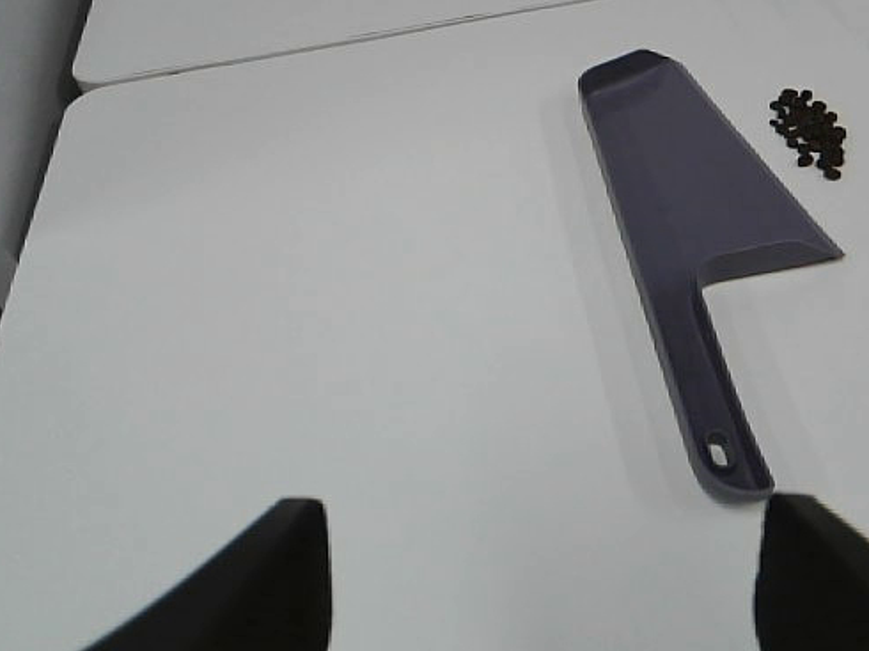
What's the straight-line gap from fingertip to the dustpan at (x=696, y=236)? 16.3 inches
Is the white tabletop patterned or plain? Plain, with no pattern
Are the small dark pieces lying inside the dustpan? No, they are in a pile on the table beside it.
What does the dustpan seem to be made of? Plastic
